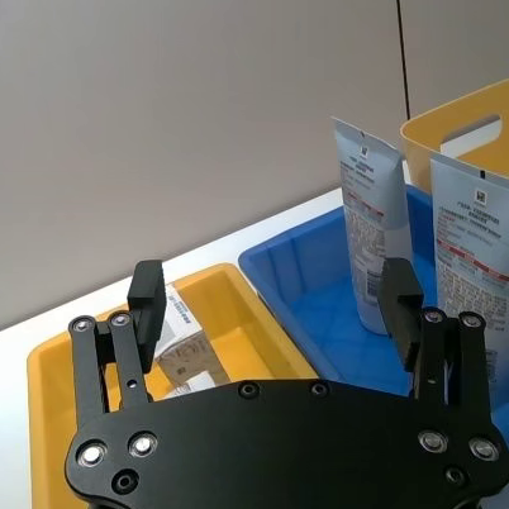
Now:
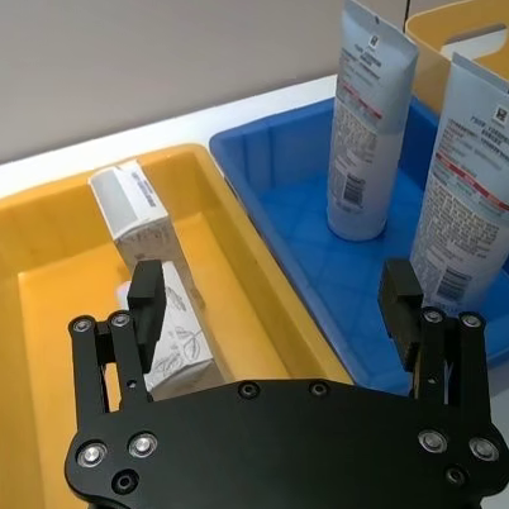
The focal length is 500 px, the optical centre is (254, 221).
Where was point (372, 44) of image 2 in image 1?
[363, 154]
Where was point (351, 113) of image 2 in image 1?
[359, 215]
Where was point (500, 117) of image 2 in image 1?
[480, 198]
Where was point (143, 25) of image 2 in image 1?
[171, 167]
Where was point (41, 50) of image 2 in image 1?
[86, 200]
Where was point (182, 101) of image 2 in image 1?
[213, 227]
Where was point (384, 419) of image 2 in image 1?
on the gripper
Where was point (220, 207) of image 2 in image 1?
[253, 317]
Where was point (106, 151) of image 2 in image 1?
hidden
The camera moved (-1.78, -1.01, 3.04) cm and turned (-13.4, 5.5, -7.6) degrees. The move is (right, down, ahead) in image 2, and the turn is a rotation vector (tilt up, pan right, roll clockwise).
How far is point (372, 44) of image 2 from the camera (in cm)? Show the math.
Same point in image 1: (363, 154)
Lens distortion: small
Corrected for the turn = (363, 154) rotated by (13.4, -5.5, 7.6) degrees = (334, 44)
Shift in x = 334 - 372 = -38 px
Pixels from centre = 334 - 254 = 80 px
Depth = (focal length * move right - pixels from centre * move ahead) / shift = (500 * (-1.78) - 80 * 3.04) / (-38) = (-890 - 243.2) / (-38) = -1133.2 / (-38) = 29.8 cm
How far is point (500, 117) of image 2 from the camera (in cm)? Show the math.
Same point in image 1: (480, 198)
Lens distortion: small
Corrected for the turn = (480, 198) rotated by (13.4, -5.5, 7.6) degrees = (439, 108)
Shift in x = 439 - 500 = -61 px
Pixels from centre = 439 - 254 = 185 px
Depth = (focal length * move right - pixels from centre * move ahead) / shift = (500 * (-1.78) - 185 * 3.04) / (-61) = (-890 - 562.4) / (-61) = -1452.4 / (-61) = 23.8 cm
